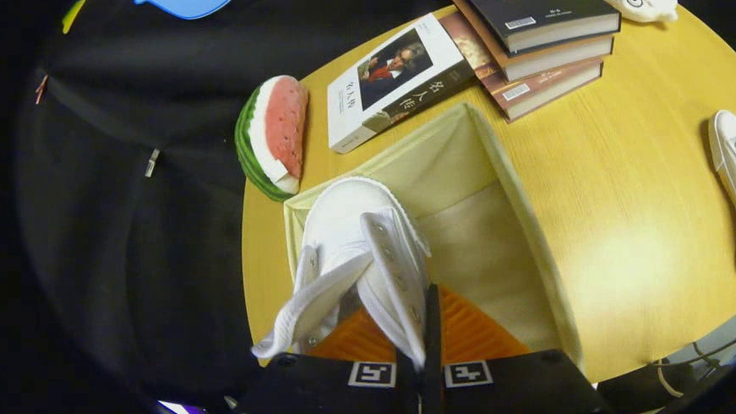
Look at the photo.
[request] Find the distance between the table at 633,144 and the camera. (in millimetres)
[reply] 210 millimetres
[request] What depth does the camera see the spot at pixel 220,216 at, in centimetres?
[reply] 104.8 centimetres
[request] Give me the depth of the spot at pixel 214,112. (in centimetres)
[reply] 77.1 centimetres
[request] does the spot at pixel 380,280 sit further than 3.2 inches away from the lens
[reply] Yes
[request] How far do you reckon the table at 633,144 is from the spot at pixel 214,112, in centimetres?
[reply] 104.4 centimetres
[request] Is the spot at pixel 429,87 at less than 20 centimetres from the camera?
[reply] No
